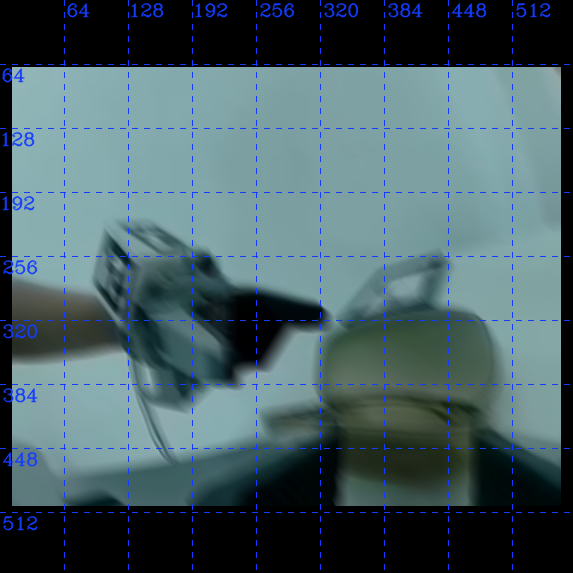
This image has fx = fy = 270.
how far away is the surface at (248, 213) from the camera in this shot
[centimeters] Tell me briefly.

It's 69.8 centimetres away.

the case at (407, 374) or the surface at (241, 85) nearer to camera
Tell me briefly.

The case at (407, 374) is in front.

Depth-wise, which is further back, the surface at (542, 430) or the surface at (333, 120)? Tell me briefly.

The surface at (333, 120) is farther.

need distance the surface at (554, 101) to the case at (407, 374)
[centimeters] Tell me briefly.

Around 80.7 centimetres, point to point.

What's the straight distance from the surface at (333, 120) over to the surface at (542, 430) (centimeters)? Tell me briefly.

My estimate is 73.2 centimetres.

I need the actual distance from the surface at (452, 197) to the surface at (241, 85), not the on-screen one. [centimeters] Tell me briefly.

Best guess: 63.1 centimetres.

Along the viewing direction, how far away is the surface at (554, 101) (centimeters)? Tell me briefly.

The surface at (554, 101) sits about 37.0 centimetres away.

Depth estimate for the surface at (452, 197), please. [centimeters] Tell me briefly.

Its depth is about 60.5 centimetres.

